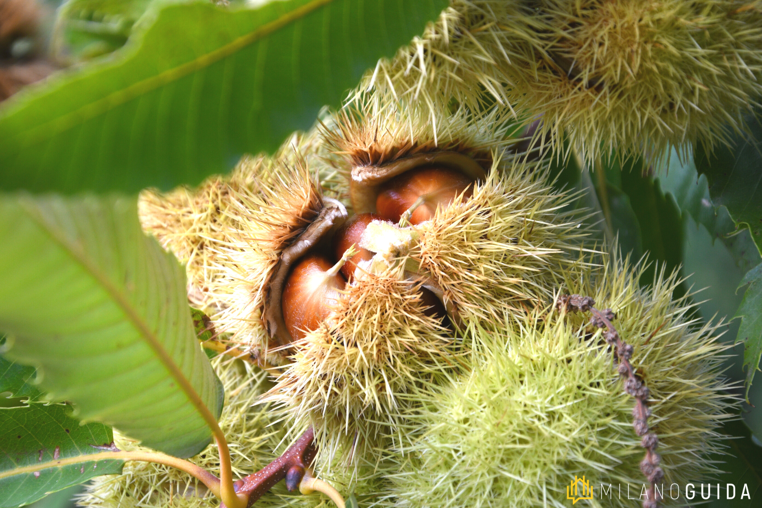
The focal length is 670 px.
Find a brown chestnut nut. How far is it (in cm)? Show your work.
Position in the image: (421, 193)
Endpoints: (376, 205), (472, 179)
Size in the image = sqrt((472 - 376)**2 + (205 - 179)**2) = 99 px
True size ~ 2.5 cm
Depth = focal length * true size / size in the image = 670 * 2.5 / 99 = 16.9 cm
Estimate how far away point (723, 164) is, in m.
0.175
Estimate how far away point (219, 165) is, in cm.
10.7
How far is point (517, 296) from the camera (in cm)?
15.4
